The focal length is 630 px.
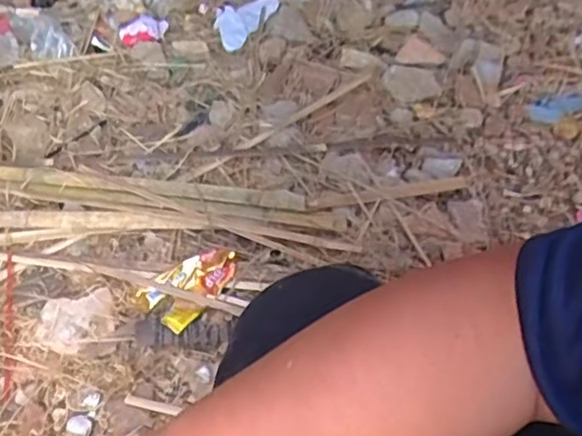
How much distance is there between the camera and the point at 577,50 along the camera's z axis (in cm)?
127.6

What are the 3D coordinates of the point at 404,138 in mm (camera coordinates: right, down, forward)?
(193, -138, 1112)

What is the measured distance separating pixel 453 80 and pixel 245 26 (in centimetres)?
43.4

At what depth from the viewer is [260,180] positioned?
102.7 centimetres

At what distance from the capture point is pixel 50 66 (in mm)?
1186

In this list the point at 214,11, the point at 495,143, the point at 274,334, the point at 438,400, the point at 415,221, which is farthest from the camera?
the point at 214,11

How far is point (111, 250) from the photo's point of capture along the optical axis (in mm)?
946

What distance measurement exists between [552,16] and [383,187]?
23.38 inches

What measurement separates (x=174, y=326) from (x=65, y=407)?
177mm

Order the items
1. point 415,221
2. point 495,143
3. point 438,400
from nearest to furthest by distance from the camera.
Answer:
point 438,400 → point 415,221 → point 495,143

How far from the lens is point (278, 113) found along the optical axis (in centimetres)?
113.7

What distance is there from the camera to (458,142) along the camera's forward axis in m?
1.110

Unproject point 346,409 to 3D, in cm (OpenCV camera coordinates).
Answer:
(2.8, 9.9, 33.4)

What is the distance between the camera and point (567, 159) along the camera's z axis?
1.125 meters

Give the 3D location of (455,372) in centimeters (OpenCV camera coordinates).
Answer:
(8.4, 8.0, 34.1)

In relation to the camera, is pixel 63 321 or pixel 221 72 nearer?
pixel 63 321

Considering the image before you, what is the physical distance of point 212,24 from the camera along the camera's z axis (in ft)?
4.407

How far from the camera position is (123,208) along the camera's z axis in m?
0.973

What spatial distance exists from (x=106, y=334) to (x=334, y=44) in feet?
2.366

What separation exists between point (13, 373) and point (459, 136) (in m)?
0.807

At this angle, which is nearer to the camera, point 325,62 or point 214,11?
point 325,62

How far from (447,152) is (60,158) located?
0.658 m

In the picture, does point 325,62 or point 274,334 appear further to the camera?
point 325,62
